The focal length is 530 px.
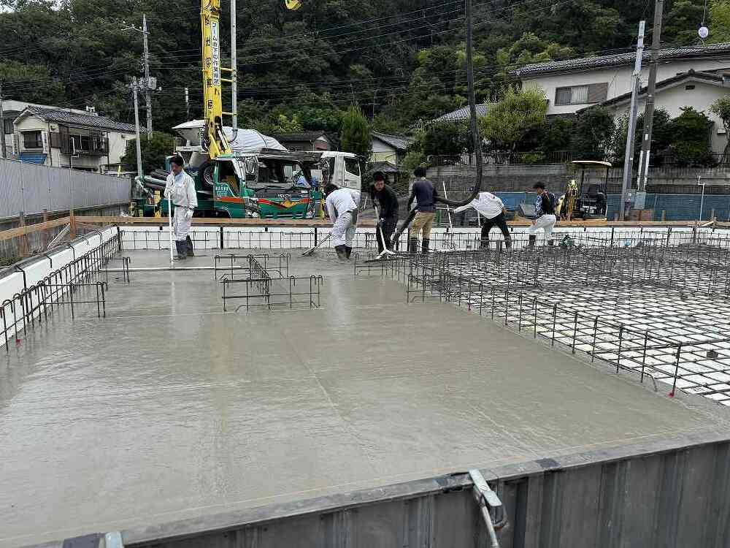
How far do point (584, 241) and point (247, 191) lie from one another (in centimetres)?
818

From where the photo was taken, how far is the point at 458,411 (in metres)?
3.22

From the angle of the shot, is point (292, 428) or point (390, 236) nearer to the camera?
point (292, 428)

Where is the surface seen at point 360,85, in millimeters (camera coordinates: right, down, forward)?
(-325, -15296, 43062)

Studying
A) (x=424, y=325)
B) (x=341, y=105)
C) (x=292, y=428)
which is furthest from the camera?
(x=341, y=105)

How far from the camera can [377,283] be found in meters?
7.39

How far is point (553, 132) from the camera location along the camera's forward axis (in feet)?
78.2

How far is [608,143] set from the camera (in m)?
22.8

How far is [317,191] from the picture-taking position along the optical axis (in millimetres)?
14852

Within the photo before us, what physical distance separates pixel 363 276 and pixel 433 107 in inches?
1193

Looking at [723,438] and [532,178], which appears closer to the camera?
[723,438]

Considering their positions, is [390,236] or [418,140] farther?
[418,140]

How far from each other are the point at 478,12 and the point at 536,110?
23995mm

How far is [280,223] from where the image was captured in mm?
10664

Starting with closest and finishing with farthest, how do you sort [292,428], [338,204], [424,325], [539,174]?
1. [292,428]
2. [424,325]
3. [338,204]
4. [539,174]

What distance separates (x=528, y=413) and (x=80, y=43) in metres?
45.9

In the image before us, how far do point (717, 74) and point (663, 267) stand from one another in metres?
19.1

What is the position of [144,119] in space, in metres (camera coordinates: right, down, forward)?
(-16.48, -11.56, 39.78)

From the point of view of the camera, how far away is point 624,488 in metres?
2.13

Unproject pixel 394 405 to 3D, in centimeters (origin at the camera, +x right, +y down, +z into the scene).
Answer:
(18, 81, 327)

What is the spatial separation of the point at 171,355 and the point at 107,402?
3.02ft

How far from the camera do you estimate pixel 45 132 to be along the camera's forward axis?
3038cm

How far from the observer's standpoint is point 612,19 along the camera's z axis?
1262 inches
